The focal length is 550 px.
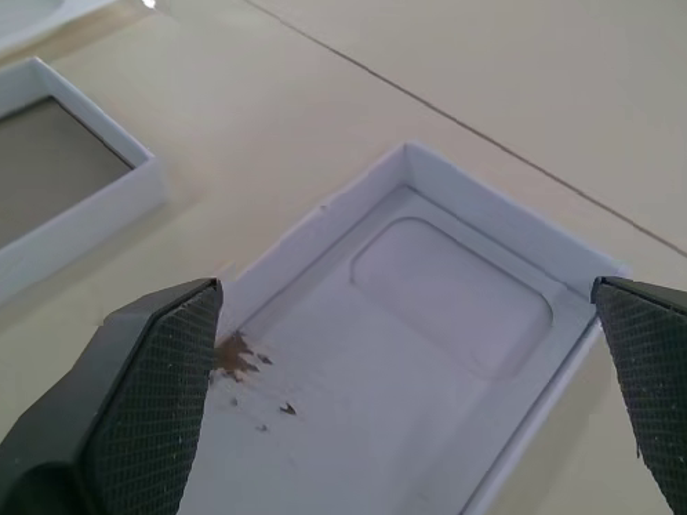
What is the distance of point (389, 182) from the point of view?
0.752 feet

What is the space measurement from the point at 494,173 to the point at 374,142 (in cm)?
5.7

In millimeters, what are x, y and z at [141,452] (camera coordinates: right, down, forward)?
(-25, 24, 68)

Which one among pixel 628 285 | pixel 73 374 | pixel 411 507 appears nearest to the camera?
pixel 73 374

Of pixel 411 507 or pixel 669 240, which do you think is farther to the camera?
pixel 669 240

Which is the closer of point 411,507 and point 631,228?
point 411,507

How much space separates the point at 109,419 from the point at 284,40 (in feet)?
0.938

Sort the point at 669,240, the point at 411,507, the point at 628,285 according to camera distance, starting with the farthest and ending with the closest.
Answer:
the point at 669,240
the point at 411,507
the point at 628,285

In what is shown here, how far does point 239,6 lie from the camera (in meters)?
0.332

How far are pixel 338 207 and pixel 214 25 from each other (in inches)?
6.91

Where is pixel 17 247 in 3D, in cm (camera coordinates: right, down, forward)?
(-11.5, -0.3, 19.3)

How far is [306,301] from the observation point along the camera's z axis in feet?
0.658

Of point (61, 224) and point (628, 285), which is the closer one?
point (628, 285)

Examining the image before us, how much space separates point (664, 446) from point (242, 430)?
12.5 centimetres

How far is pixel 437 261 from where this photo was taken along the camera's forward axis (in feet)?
0.699

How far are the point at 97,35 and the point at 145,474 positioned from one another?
311 millimetres

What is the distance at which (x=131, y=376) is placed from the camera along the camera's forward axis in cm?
6.7

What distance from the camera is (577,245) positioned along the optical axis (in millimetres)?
197

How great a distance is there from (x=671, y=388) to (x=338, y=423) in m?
0.113

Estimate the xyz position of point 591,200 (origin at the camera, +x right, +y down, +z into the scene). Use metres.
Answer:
(0.109, -0.025, 0.236)

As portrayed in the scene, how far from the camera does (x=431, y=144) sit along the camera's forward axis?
0.257 m

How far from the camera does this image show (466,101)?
278 mm

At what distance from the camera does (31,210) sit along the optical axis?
8.95 inches
